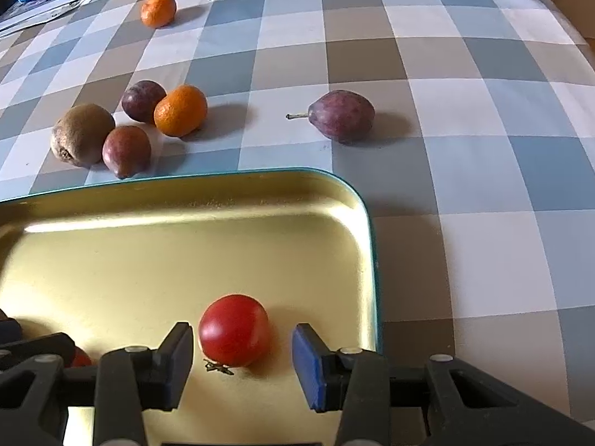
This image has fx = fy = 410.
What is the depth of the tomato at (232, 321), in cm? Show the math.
Physical span ≈ 3.5 cm
Opposite edges: (226, 295), (242, 366)
Span in pixels = √((242 − 226)² + (366 − 295)²) = 73 px
Depth = focal length × physical span ÷ span in pixels = 410 × 3.5 ÷ 73 = 19.7 cm
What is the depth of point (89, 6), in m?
0.549
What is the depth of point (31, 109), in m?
0.409
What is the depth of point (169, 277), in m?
0.240
